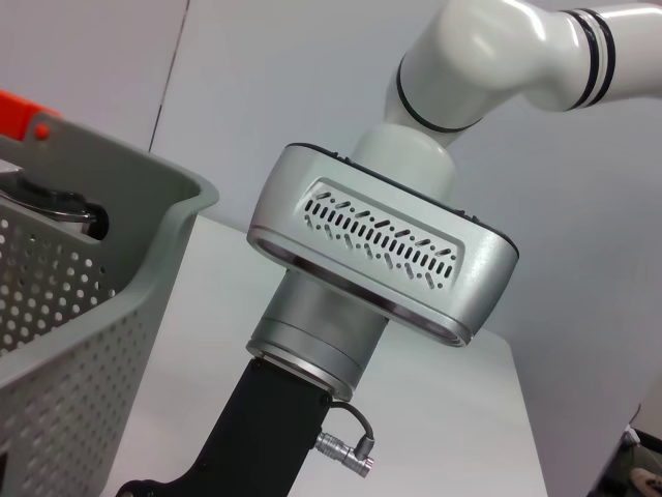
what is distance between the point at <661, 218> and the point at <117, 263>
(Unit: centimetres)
It's about 69.7 cm.
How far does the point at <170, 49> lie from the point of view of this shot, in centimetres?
Roughly 80.8 cm from the viewpoint.
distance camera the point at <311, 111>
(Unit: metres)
About 0.820 m from the camera.
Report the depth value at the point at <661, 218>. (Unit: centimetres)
80.1 cm or so.
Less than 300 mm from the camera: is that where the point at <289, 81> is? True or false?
False
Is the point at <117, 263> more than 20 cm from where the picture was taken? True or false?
True
